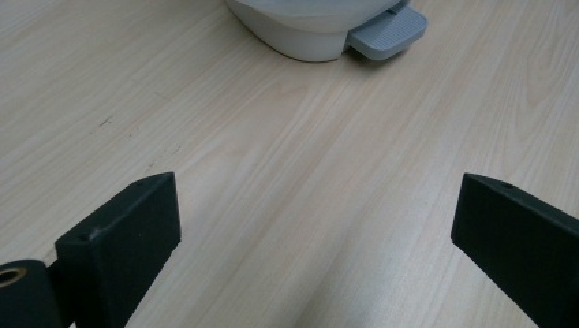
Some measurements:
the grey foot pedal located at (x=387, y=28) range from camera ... 244 millimeters
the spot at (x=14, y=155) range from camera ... 210 millimeters
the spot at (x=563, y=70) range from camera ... 266 millimeters
